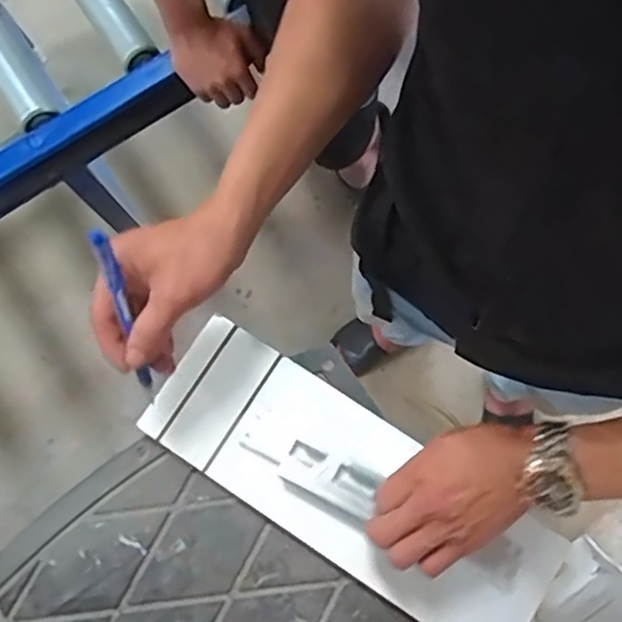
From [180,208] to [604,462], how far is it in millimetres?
1391

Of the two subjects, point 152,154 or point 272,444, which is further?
point 152,154

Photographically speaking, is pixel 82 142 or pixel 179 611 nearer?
pixel 179 611

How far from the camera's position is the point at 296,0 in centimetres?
45.0

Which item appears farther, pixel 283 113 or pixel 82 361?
pixel 82 361

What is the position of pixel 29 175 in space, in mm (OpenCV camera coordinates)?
(-395, -190, 921)

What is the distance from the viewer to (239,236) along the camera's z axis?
0.455m

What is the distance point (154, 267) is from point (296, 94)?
15.8 cm

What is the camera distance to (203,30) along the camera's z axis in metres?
0.854

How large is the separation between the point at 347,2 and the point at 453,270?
0.642 ft

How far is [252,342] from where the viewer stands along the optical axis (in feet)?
1.910

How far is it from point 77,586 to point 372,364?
2.921 ft

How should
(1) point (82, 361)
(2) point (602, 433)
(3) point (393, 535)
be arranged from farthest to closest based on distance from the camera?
1. (1) point (82, 361)
2. (3) point (393, 535)
3. (2) point (602, 433)

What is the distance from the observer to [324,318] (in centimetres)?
141.1

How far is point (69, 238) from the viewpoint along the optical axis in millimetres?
1492

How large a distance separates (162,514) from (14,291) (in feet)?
3.539

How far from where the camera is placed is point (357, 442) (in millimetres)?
549

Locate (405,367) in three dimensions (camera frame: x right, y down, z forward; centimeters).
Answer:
(20.6, 12.4, 135.7)

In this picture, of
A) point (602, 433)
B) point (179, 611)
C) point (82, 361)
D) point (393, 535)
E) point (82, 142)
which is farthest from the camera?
point (82, 361)

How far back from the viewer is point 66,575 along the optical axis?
1.835 feet

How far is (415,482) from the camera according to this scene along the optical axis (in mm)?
454

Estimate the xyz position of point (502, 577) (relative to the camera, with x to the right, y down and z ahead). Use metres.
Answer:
(0.159, 0.221, 0.505)

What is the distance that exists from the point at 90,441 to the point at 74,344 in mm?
244
